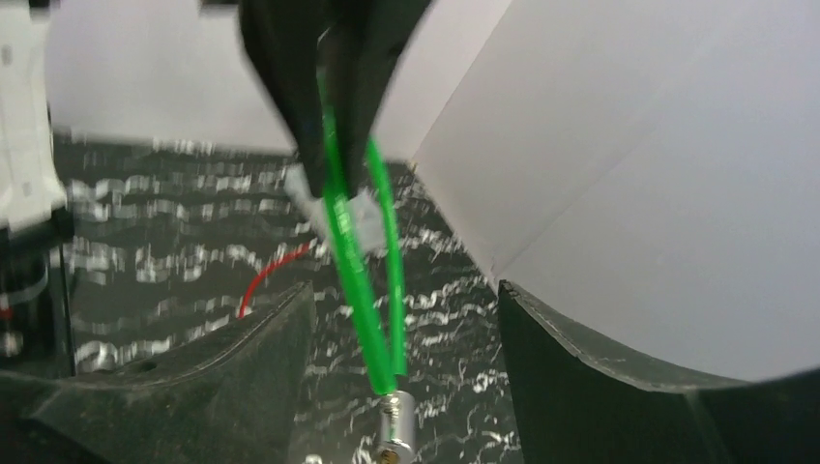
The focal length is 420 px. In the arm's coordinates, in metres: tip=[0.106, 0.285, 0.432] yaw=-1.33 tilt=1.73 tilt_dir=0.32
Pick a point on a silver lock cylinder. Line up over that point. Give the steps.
Silver lock cylinder: pixel (396, 437)
Where the gripper would land: below the image
Offset right in the image: about 0.054 m
Offset up in the image: about -0.003 m
Image right, in the arm's axes = (cos(yaw), sin(yaw)) = (cos(-1.33), sin(-1.33)) = (0.238, -0.971)
Image up, in the arm's axes = (-sin(yaw), cos(yaw)) = (0.971, 0.238)
Move = offset right * image right + offset up * image up = 0.054 * (0.238, -0.971) + (-0.003) * (0.971, 0.238) = (0.010, -0.053) m
Goal = tip + move = (0.106, 0.285) + (0.010, -0.053) = (0.116, 0.232) m
Length of the move = sqrt(0.010^2 + (-0.053)^2) = 0.054 m
Lined up to begin with (within 0.02 m)? 0.054 >= 0.02, so no
